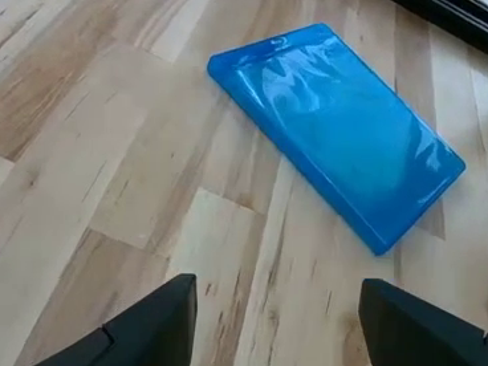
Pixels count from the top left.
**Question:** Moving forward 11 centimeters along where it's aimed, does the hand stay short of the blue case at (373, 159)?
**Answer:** Yes

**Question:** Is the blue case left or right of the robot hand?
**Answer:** For the blue case, it's right.

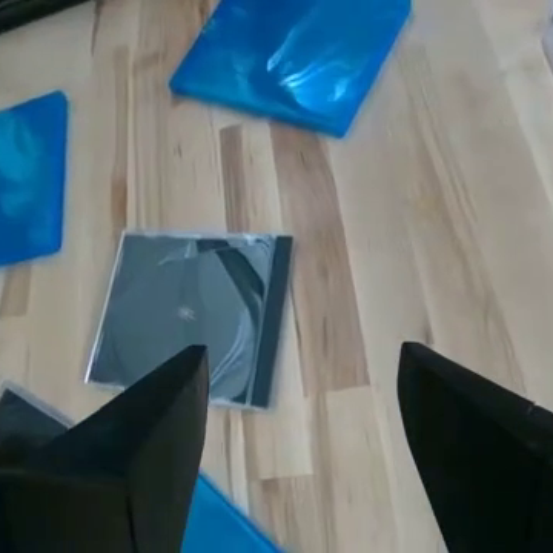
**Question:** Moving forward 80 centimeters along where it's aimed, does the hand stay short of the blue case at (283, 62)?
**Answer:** No

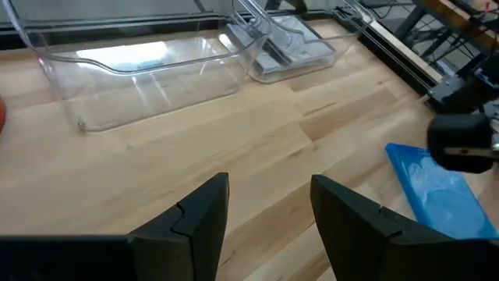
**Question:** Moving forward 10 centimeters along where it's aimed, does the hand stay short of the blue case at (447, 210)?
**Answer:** Yes

